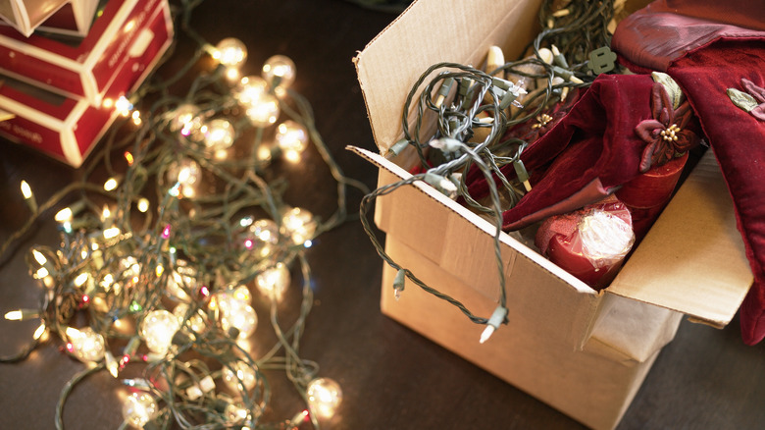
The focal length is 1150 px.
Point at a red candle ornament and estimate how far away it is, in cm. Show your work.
Position in the image: (588, 241)
Opposite edges: (540, 251), (632, 231)
Size in pixels = √((632 − 540)² + (251 − 231)²) = 94 px
True size ≈ 7.8 cm
Depth = focal length × true size / size in pixels = 1150 × 7.8 / 94 = 95.4 cm
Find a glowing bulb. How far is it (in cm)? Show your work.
Position in the image: (159, 330)
Opposite edges: (155, 352), (162, 309)
Size in pixels = √((162 − 155)² + (352 − 309)²) = 44 px
True size ≈ 4.1 cm
Depth = focal length × true size / size in pixels = 1150 × 4.1 / 44 = 107.2 cm
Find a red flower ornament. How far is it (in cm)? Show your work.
Position in the image: (665, 130)
Opposite edges: (659, 165), (663, 85)
Size in pixels = √((663 − 659)² + (165 − 85)²) = 80 px
True size ≈ 6.6 cm
Depth = focal length × true size / size in pixels = 1150 × 6.6 / 80 = 94.9 cm
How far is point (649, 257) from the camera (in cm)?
96.1
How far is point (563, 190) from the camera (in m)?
0.955
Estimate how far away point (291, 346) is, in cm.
116.1
